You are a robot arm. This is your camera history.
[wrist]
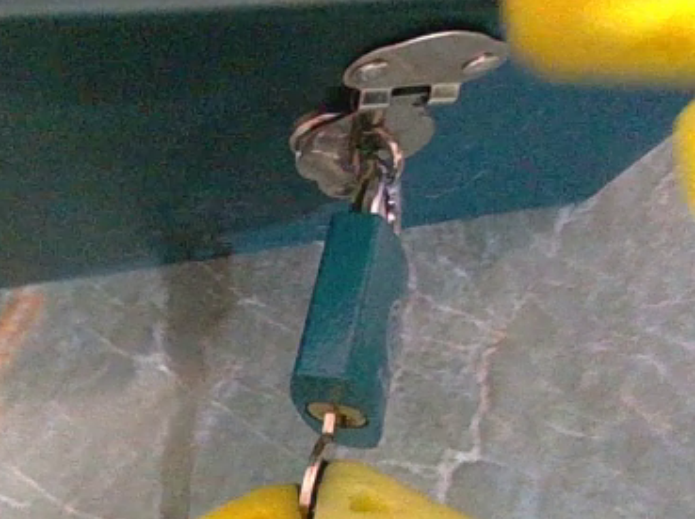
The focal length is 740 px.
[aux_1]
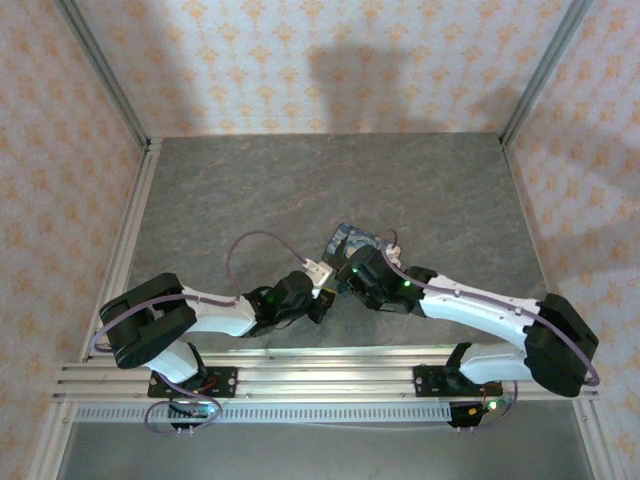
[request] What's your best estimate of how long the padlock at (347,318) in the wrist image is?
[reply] 3.8 centimeters.
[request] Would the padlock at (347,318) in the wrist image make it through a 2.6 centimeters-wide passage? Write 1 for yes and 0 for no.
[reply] 1
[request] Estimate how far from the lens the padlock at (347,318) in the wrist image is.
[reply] 9.0 centimeters.
